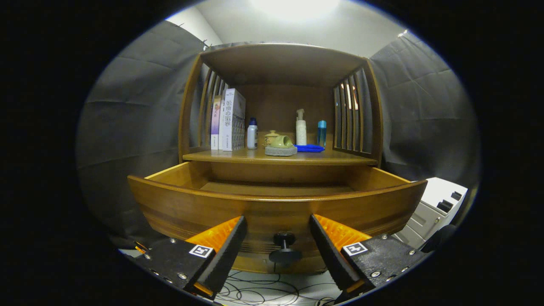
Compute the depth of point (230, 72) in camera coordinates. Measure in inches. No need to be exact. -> 18in
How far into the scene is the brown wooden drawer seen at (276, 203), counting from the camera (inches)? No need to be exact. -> 5in
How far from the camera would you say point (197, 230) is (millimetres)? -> 140mm
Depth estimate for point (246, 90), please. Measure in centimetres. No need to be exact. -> 60cm
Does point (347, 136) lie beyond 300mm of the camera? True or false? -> True
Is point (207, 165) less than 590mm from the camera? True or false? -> True
